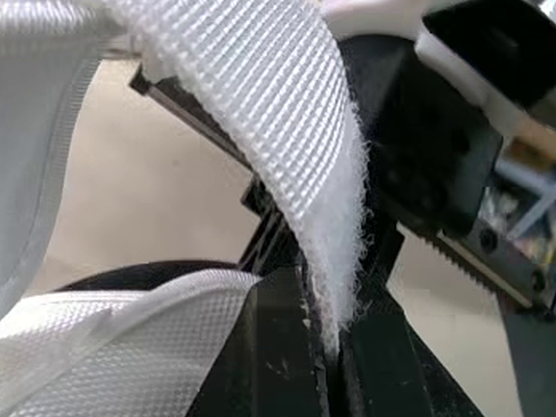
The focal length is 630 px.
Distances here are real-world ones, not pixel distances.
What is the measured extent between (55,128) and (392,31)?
0.084m

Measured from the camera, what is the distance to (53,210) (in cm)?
10.9

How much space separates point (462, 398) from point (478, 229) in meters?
0.084

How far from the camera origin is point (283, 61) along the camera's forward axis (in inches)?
2.95

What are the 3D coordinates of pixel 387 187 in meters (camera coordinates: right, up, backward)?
(0.023, 0.004, -0.135)

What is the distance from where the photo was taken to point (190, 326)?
108 mm

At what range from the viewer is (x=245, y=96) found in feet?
0.226

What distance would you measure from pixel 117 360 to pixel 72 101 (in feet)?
0.134

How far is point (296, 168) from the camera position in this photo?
0.071m

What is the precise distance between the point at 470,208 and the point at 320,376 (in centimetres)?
8.4

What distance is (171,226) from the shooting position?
216 mm

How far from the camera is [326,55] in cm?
8.2

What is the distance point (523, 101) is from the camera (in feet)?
0.429

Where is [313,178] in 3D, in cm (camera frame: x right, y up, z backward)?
(0.4, 0.3, -7.2)

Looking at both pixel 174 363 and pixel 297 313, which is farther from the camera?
pixel 174 363

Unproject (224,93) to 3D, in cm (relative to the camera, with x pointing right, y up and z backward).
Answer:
(-0.6, 1.2, -6.7)

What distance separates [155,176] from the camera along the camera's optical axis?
0.231 m

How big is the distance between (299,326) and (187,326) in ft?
0.133

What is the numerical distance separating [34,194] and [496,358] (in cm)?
21.9
